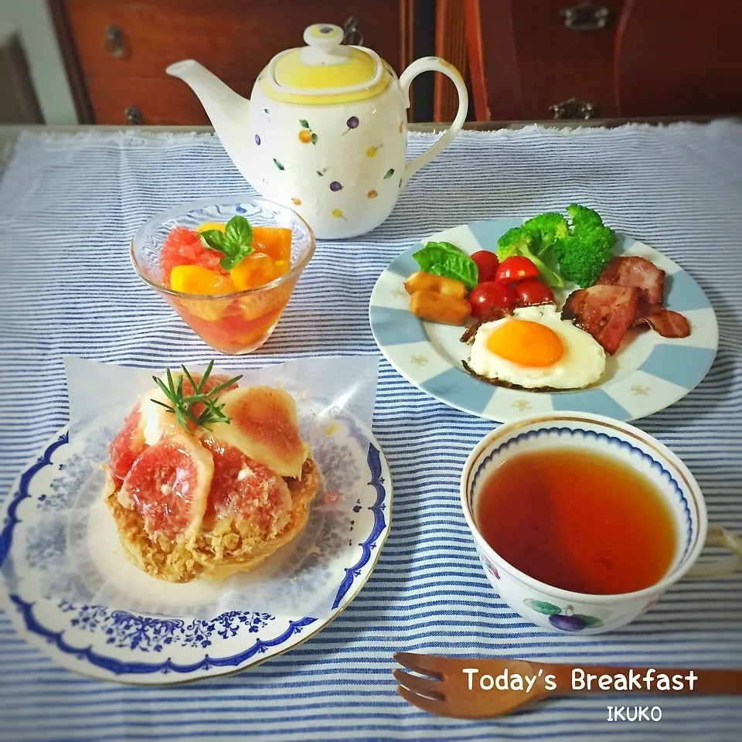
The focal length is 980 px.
Any idea how far the teapot lid at (325,71) is from the blue and white patterned plate at (622,376)?
A: 554 mm B: 1112 mm C: 138 mm D: 276 mm
Answer: D
Depth order question: does the spot at (8,188) come after the fried egg going away from the camera?
A: No B: Yes
Answer: B
depth of the teapot lid
A: 1084 mm B: 231 mm C: 387 mm D: 648 mm
Answer: D
The fig slice at (170,488) and the white teapot: which of them is farther from the lens?
A: the white teapot B: the fig slice
Answer: A
farther from camera: the spot at (26,590) or the glass dessert bowl?
A: the spot at (26,590) B: the glass dessert bowl
Answer: B
What's the straight distance from the fig slice at (170,488) over to the fried egg at (536,351)?
A: 232 mm B: 153 mm C: 352 mm
Answer: A
How far is the blue and white patterned plate at (622,376) from where the picture was taken?
A: 2311 mm B: 1164 mm C: 586 mm D: 295 mm
Answer: C
